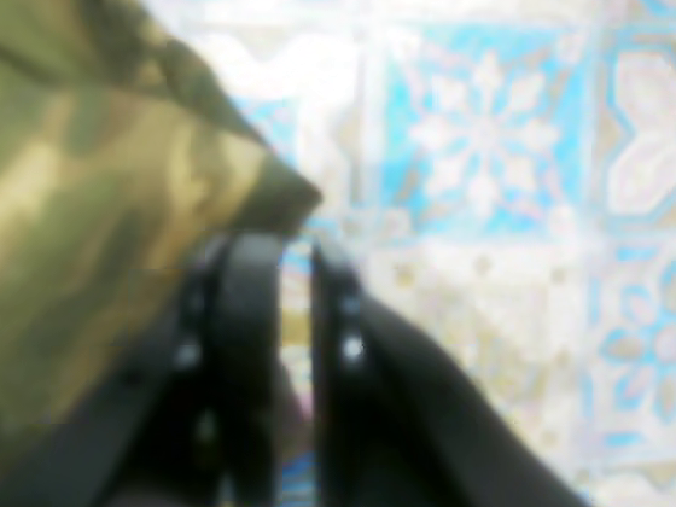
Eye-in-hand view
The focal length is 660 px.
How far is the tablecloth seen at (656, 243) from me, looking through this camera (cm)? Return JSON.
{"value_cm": 28.4}
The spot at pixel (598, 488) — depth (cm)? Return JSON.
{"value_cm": 27.6}
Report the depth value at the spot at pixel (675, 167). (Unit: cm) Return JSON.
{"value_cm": 28.7}
